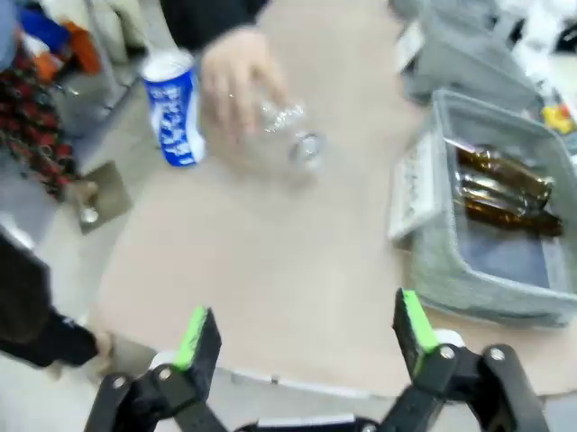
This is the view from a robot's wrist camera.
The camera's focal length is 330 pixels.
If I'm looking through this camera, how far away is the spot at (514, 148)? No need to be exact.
41 cm
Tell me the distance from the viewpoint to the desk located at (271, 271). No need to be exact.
31 cm
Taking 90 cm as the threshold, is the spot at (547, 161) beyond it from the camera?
No
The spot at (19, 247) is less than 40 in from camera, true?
Yes
